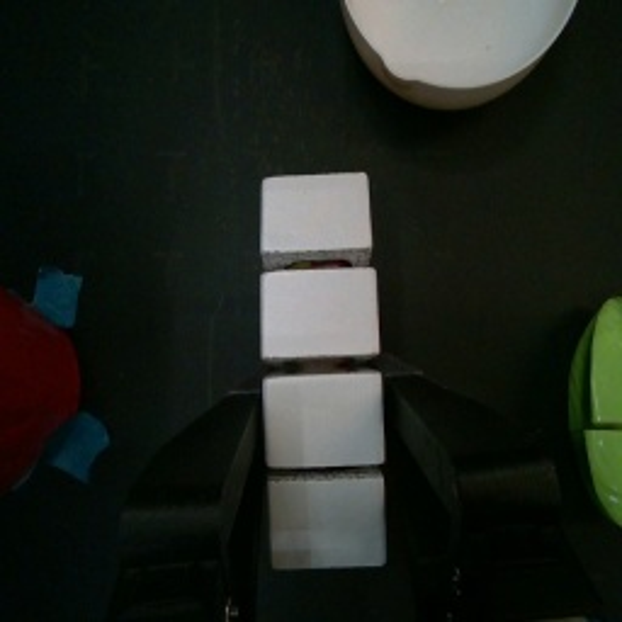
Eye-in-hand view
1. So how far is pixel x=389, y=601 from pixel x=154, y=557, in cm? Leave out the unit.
16.3
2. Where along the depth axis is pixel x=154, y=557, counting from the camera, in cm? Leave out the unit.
6.9
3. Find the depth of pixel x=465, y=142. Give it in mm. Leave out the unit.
219
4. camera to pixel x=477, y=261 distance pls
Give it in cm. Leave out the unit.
21.3
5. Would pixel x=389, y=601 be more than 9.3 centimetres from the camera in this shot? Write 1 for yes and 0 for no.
1
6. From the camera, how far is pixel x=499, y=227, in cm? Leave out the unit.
21.4
